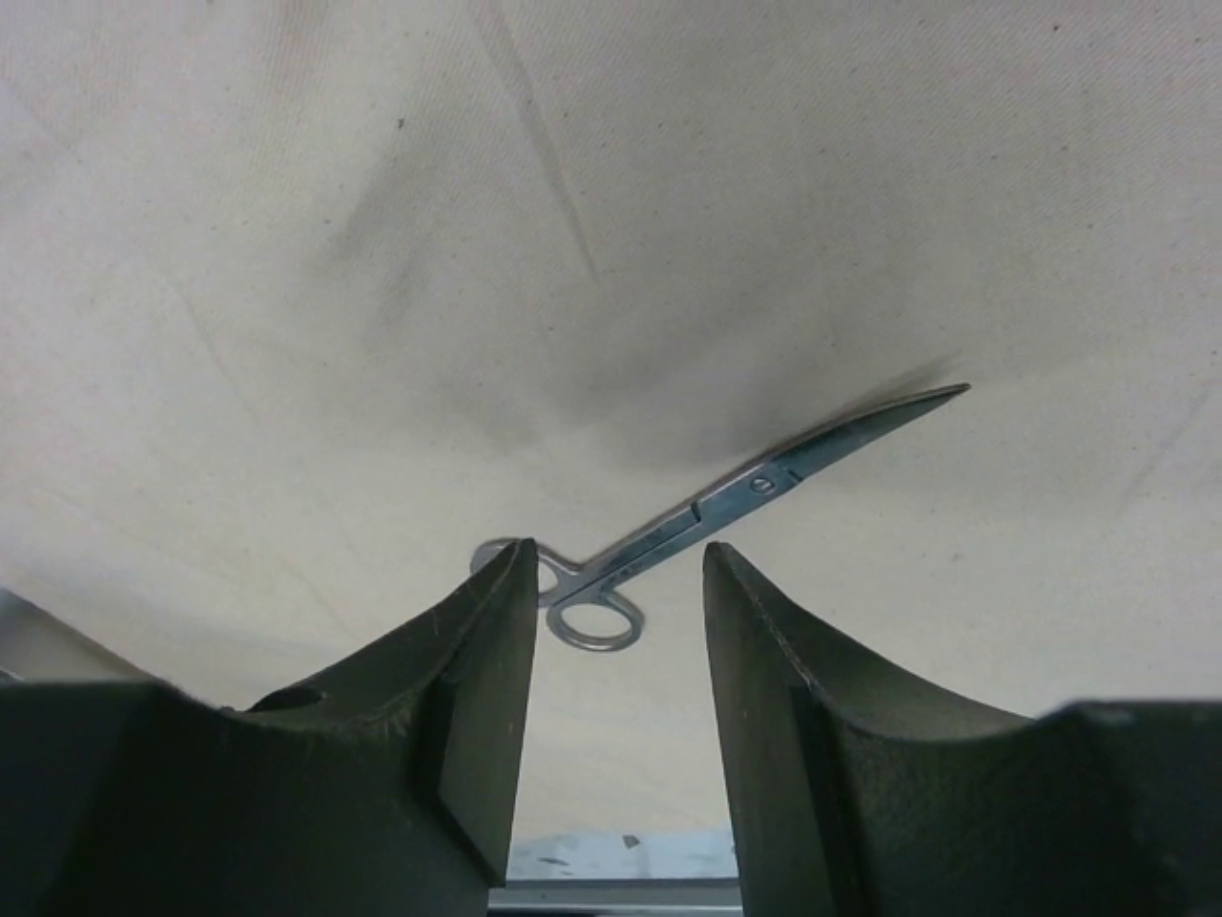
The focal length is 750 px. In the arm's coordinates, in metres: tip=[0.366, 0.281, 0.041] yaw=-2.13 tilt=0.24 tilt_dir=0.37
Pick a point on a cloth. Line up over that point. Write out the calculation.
Cloth: at (379, 285)
Spot straight below the gripper: (642, 473)
Error right in the picture ~ -0.051 m
Error up in the picture ~ 0.044 m
Picture right, in the arm's axes = (cos(yaw), sin(yaw)) = (cos(-2.13), sin(-2.13)) = (-0.531, -0.848)
Picture up, in the arm's axes = (-sin(yaw), cos(yaw)) = (0.848, -0.531)
Move = error right * picture right + error up * picture up = -0.051 * (-0.531, -0.848) + 0.044 * (0.848, -0.531) = (0.064, 0.020) m
Target = tip + move = (0.366, 0.281) + (0.064, 0.020) = (0.430, 0.301) m
Length of the move = sqrt(0.064**2 + 0.020**2) = 0.067 m
Lined up to begin with (within 0.02 m)? 0.067 >= 0.02, so no
